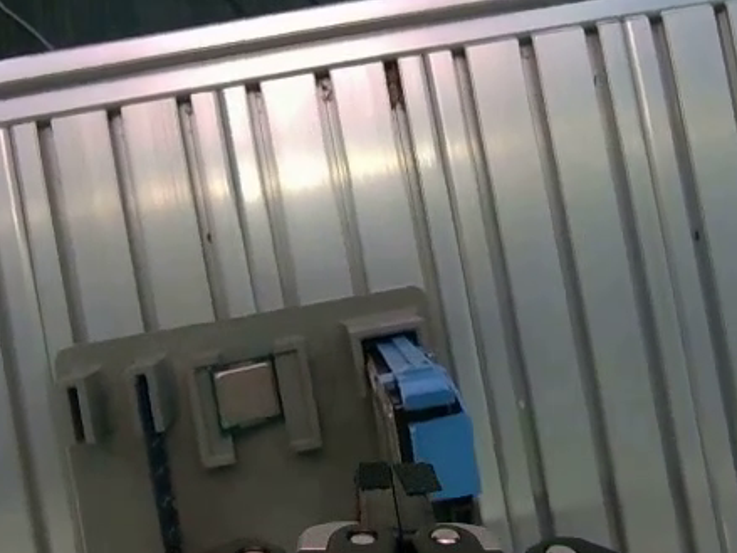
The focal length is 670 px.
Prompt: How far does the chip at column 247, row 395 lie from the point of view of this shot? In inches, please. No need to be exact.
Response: 14 in.

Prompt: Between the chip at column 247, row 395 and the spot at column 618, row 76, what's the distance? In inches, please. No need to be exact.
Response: About 11 in apart.

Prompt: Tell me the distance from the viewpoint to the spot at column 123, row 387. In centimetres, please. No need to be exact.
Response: Depth: 36 cm.

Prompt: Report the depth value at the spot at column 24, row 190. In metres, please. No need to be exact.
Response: 0.37 m or so.

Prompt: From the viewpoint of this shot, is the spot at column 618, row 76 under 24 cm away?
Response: No.

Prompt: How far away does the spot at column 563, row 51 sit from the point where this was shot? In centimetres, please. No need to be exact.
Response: I'd say 38 cm.

